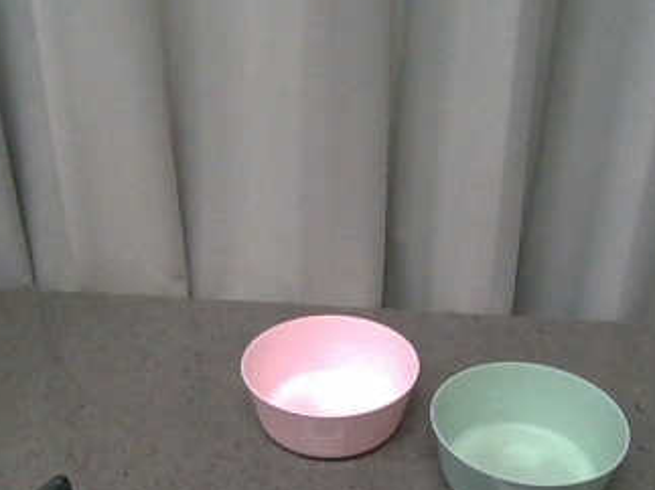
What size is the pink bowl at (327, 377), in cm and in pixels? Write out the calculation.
Physical size ~ 11.2 cm
Edge pixels: (248, 386), (412, 386)
Apparent size = 412 - 248 = 164 px
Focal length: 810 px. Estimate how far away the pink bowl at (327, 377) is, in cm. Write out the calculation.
Depth = focal length * physical size / apparent size = 810 * 11.2 / 164 = 55.3 cm
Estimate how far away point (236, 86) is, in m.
0.62
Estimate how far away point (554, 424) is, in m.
0.53
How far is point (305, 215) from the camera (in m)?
0.66
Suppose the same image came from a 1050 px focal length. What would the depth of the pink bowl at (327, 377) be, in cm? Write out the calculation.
Depth = focal length * physical size / apparent size = 1050 * 11.2 / 164 = 71.7 cm
